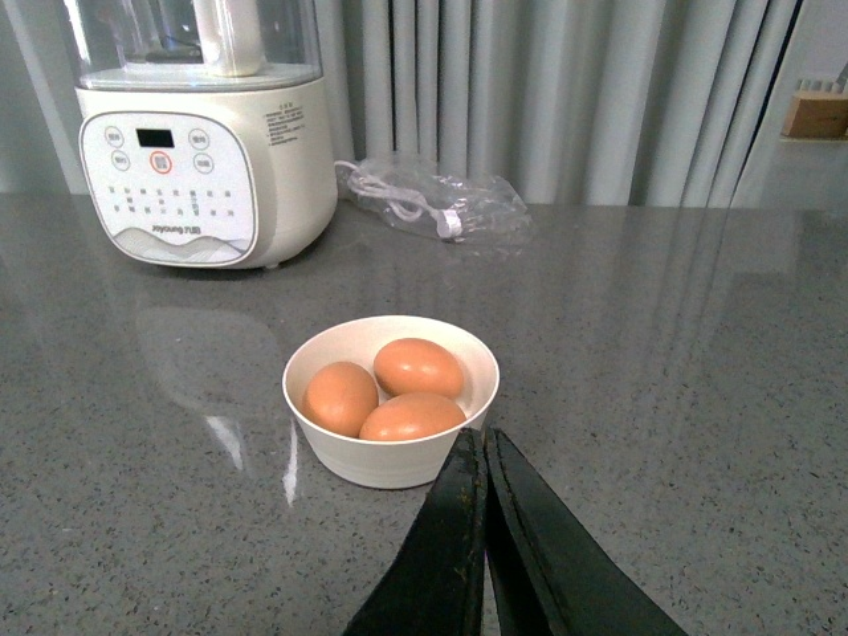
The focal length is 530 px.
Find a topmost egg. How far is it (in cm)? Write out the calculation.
Location: (414, 365)
Edges: (374, 364), (461, 370)
Span in the image = sqrt((461 - 374)^2 + (370 - 364)^2) = 87 px
True span: about 5.4 cm
Depth = focal length * true span / span in the image = 530 * 5.4 / 87 = 32.9 cm
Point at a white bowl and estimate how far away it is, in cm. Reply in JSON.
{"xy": [378, 464], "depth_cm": 25.7}
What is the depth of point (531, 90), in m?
0.662
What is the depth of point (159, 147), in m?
0.428
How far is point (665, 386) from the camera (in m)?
0.359
